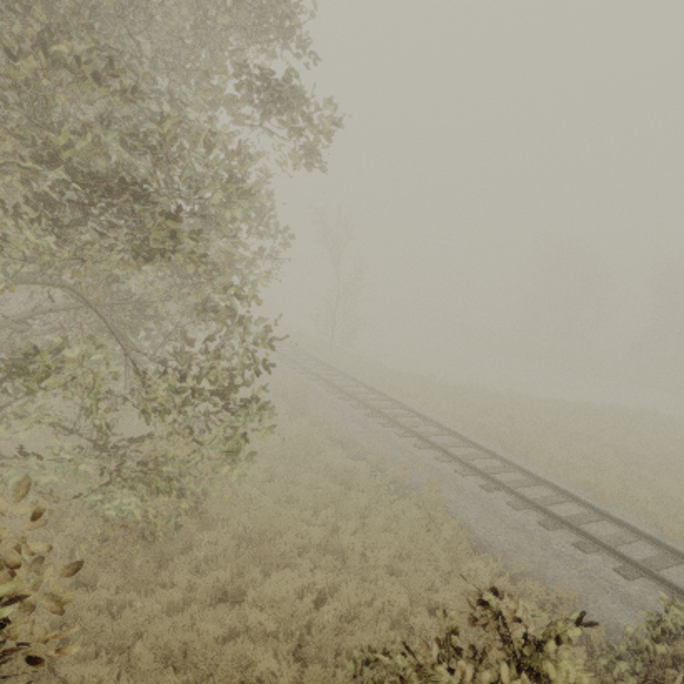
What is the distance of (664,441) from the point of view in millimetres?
22465

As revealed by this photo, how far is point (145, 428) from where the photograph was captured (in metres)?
14.6

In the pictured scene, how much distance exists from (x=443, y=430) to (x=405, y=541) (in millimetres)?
7575

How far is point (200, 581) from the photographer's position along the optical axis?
8.57 m

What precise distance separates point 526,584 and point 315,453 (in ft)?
23.7

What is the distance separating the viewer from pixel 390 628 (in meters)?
8.57

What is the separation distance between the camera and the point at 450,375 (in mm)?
33418

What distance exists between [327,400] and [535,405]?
12.4 metres

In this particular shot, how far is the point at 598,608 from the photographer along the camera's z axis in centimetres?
880

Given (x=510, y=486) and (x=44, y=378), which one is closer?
(x=44, y=378)

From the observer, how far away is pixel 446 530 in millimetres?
10931

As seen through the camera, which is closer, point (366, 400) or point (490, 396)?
point (366, 400)

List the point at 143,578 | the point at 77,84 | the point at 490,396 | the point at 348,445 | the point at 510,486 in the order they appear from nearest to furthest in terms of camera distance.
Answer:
the point at 77,84 < the point at 143,578 < the point at 510,486 < the point at 348,445 < the point at 490,396

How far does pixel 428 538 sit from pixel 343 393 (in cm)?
1023

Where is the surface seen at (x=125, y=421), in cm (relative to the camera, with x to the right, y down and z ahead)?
(-555, 212, 1463)

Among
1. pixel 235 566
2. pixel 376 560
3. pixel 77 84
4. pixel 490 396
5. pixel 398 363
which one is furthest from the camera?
pixel 398 363

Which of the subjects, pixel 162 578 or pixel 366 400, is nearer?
pixel 162 578

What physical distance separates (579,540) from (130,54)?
1174 cm

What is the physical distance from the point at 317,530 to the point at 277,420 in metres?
6.66

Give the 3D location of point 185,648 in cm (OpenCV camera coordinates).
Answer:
(-200, 402, 714)

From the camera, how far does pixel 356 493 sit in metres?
12.6
